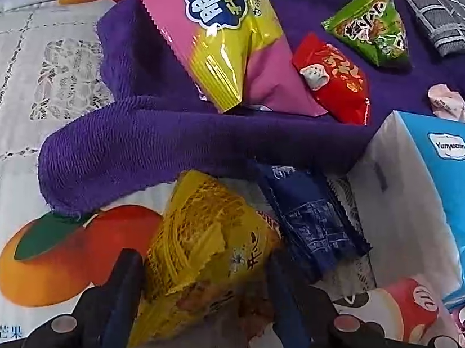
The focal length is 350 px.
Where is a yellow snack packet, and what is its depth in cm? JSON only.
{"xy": [211, 242], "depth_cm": 9.9}
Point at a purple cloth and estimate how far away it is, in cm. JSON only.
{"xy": [158, 131], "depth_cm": 13.8}
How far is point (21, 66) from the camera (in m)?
0.198
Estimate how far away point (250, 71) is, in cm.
17.5
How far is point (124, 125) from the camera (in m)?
0.135
